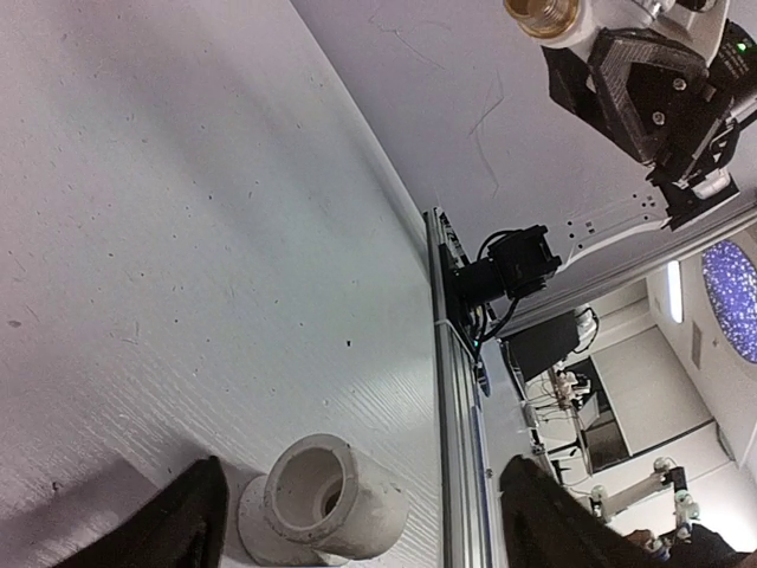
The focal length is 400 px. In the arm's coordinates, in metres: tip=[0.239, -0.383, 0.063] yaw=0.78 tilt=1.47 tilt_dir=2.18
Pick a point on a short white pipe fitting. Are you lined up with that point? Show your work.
Short white pipe fitting: pixel (318, 502)
Where the gripper would land, going straight down: (348, 485)
Gap right in the picture: about 0.013 m (measured in the arm's xy plane; from this camera angle, the point appears left of the landing spot)
Gap up in the picture: about 0.004 m
Picture right, in the arm's axes = (cos(yaw), sin(yaw)) = (cos(0.78), sin(0.78)) = (0.711, 0.703)
Picture up, in the arm's axes = (-sin(yaw), cos(yaw)) = (-0.703, 0.711)
Move = gap right * picture right + gap up * picture up = 0.013 * (0.711, 0.703) + 0.004 * (-0.703, 0.711) = (0.006, 0.012) m
New position = tip + move = (0.239, -0.383) + (0.006, 0.012) = (0.245, -0.371) m
Distance to move = sqrt(0.006^2 + 0.012^2) = 0.013 m
Lined up (within 0.02 m)? 0.013 < 0.02, so yes
